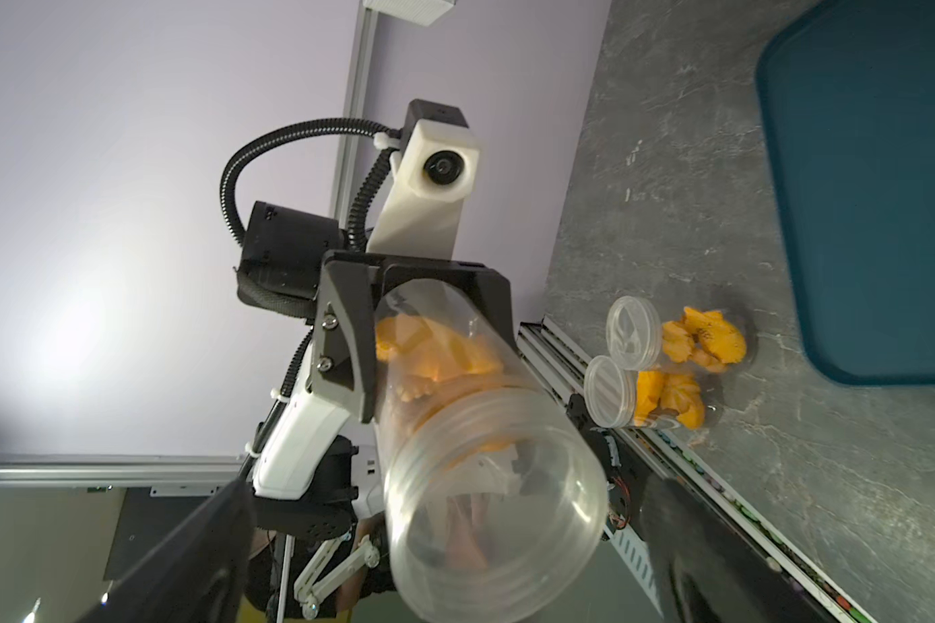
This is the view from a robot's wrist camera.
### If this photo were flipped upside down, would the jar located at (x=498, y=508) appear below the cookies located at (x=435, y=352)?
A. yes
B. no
B. no

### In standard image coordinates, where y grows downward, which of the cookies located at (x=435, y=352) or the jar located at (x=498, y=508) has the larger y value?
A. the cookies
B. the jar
B. the jar

